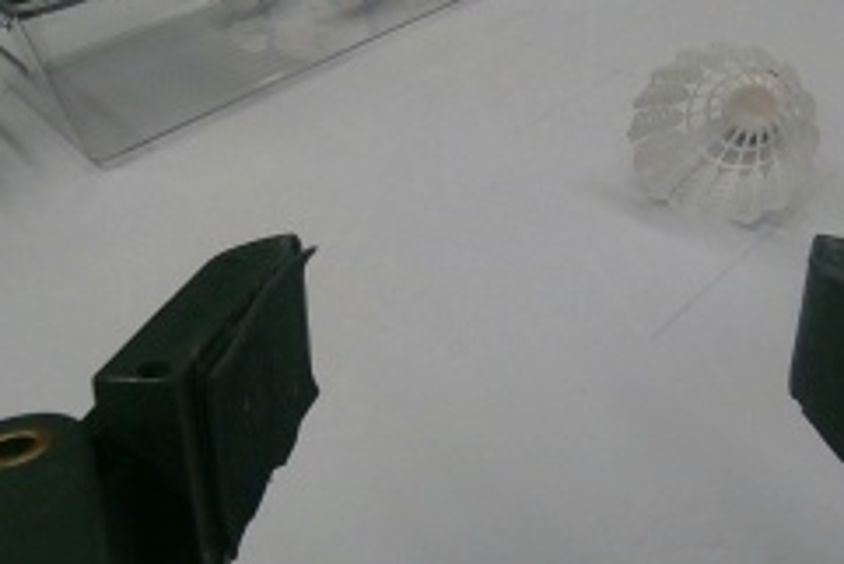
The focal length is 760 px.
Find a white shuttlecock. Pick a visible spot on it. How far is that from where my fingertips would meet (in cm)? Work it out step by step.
Where the fingertips would meet: at (547, 291), depth ≈ 11.0 cm
White shuttlecock: at (723, 134), depth ≈ 26.0 cm
Forward = object depth − fingertip depth = 26.0 − 11.0 = 15.0 cm
Right of the fingertips ≈ 7.3 cm
Down from the fingertips ≈ -4.9 cm
Total distance = √(forward² + right² + down²) = √(15.0² + 7.3² + (-4.9)²) = 17.4 cm
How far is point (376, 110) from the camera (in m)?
0.362
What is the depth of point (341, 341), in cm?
24.5
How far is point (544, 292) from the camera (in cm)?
25.3
